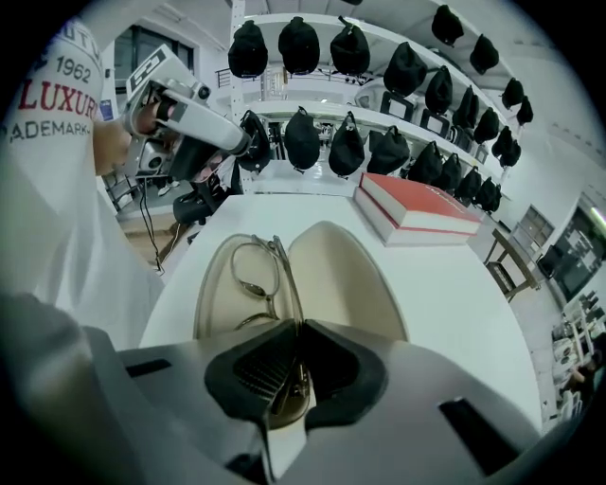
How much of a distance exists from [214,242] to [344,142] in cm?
60.3

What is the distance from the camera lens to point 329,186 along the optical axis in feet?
2.273

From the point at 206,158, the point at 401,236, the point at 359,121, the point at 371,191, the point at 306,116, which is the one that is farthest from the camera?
the point at 359,121

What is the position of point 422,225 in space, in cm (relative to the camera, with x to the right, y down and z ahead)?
(17.9, -3.1, 17.7)

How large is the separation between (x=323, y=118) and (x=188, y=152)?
0.627 metres

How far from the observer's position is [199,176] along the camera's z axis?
0.152 m

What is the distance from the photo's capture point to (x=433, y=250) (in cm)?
20.9

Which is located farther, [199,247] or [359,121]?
[359,121]

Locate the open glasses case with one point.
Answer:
(356, 279)

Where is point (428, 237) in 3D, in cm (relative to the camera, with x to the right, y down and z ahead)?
(21.1, -1.6, 19.6)

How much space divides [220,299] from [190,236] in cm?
139.6

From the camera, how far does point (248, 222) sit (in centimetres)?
24.8

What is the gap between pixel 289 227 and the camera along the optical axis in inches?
9.36

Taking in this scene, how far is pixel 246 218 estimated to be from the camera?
0.257 metres

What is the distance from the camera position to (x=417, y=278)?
0.167 m

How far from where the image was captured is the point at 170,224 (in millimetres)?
1011

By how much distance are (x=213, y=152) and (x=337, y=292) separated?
8.25 inches

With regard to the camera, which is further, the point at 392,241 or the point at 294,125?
the point at 294,125
